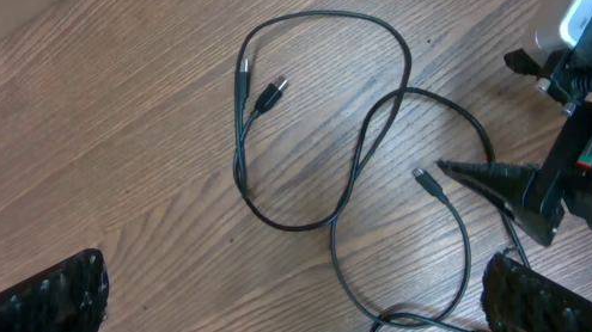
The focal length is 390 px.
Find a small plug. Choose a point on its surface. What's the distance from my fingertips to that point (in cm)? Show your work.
Where the fingertips would meet: pixel (296, 273), depth ≈ 9.5 cm
Small plug: pixel (270, 94), depth ≈ 37.6 cm
Forward = object depth − fingertip depth = 37.6 − 9.5 = 28.1 cm
Right of the fingertips ≈ -2.7 cm
Down from the fingertips ≈ -7.3 cm
Distance = √(forward² + right² + down²) = √(28.1² + (-2.7)² + (-7.3)²) = 29.2 cm
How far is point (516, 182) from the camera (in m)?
0.22
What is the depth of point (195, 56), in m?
0.40
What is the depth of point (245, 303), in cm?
37.4
